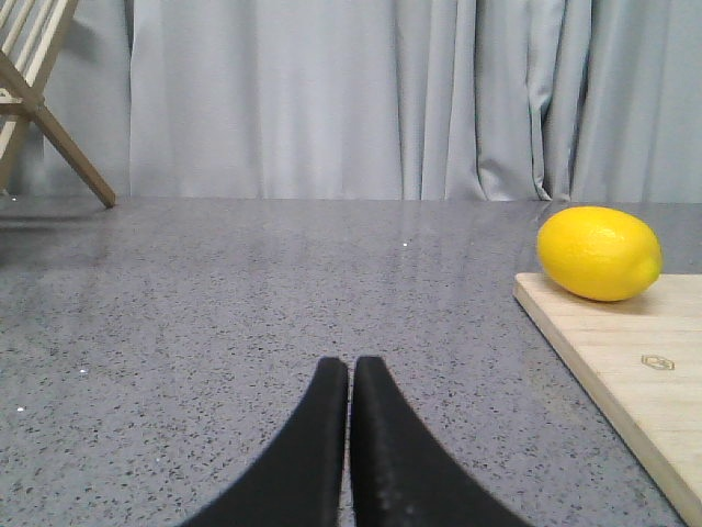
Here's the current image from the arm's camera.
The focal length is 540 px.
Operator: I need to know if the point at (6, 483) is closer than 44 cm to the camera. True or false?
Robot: True
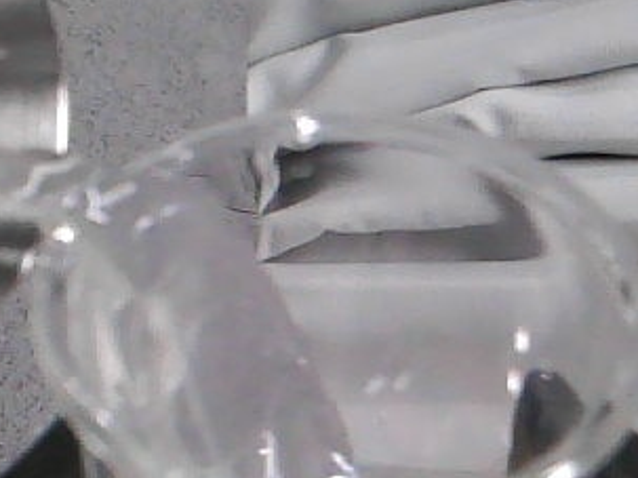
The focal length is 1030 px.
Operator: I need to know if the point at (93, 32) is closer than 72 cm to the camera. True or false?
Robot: True
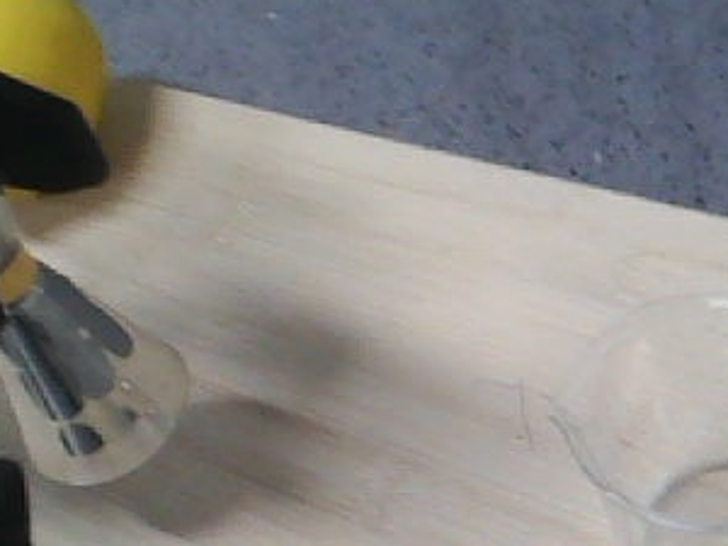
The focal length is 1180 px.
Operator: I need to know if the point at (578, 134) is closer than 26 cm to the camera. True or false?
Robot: False
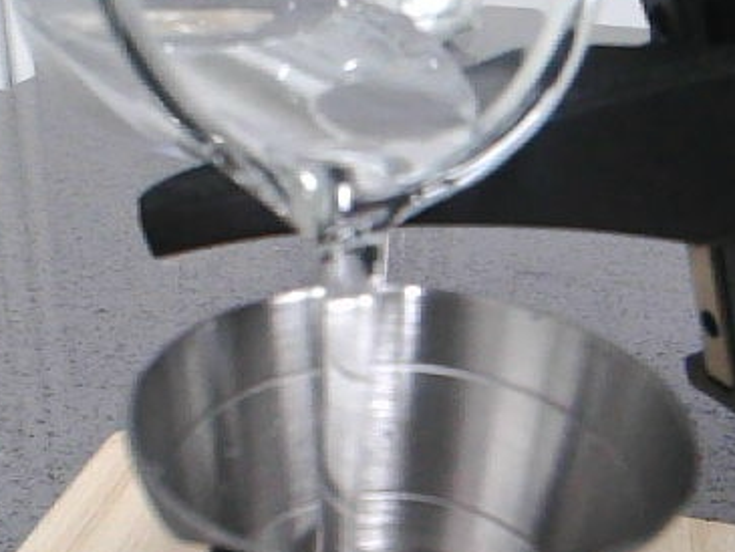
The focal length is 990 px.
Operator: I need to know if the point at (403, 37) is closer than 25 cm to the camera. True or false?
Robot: True
